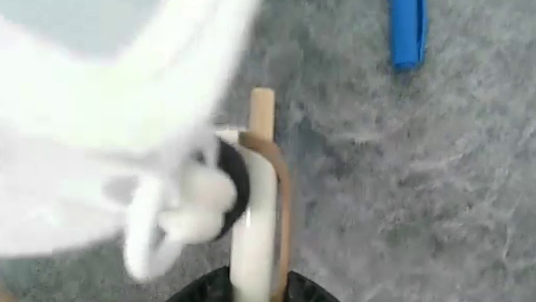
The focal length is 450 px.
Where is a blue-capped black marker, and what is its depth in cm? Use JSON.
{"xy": [408, 4], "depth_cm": 22.6}
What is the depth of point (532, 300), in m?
0.254
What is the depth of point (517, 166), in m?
0.247
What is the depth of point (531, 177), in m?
0.247
